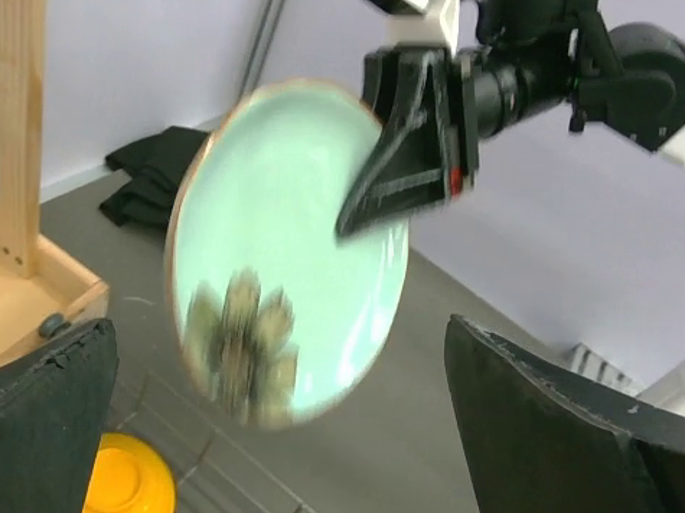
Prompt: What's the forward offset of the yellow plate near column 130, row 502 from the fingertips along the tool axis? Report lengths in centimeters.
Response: About 6.7 centimetres

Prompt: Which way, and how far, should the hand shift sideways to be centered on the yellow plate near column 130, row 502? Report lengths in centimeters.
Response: 12.6 centimetres left

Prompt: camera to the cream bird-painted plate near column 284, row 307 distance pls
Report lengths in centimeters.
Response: About 35.1 centimetres

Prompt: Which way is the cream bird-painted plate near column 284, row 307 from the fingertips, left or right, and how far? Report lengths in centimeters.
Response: 0.4 centimetres right

